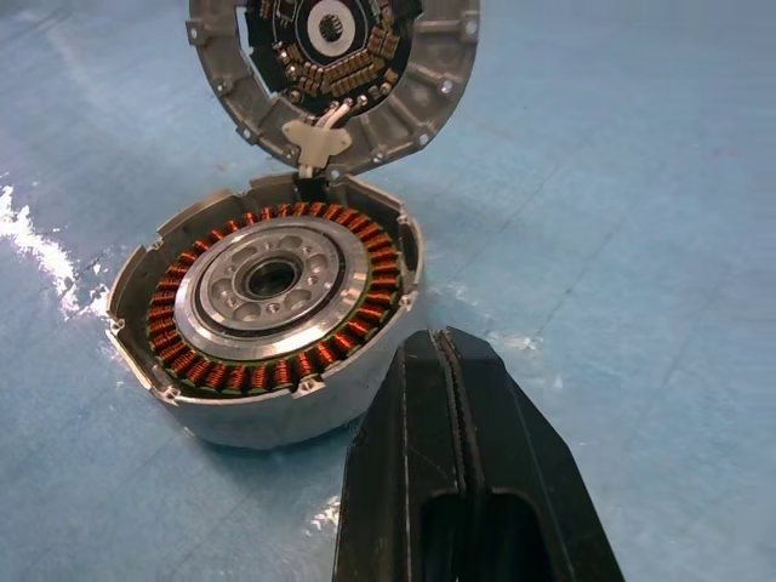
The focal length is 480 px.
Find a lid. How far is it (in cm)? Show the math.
Pixel: (335, 73)
Edge pixels: (211, 88), (466, 88)
Size in the image = 466 - 211 = 255 px
Actual size: about 9.0 cm
Depth = focal length * actual size / size in the image = 480 * 9.0 / 255 = 16.9 cm
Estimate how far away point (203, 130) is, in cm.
28.5
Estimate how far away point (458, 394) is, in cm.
7.4
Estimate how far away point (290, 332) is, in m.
0.138
